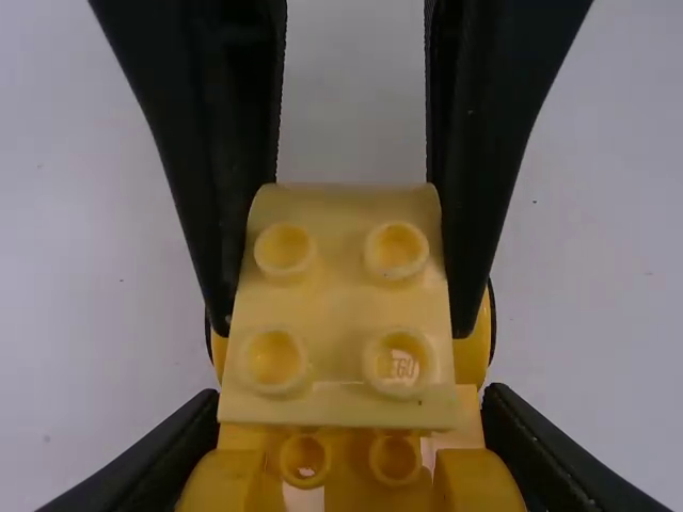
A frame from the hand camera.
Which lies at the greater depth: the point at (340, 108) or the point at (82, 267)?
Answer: The point at (340, 108).
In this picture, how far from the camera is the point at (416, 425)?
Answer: Approximately 6.7 cm.
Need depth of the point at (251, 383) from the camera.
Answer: Approximately 6.6 cm.
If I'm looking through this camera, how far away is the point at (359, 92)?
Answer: Approximately 15.5 cm.
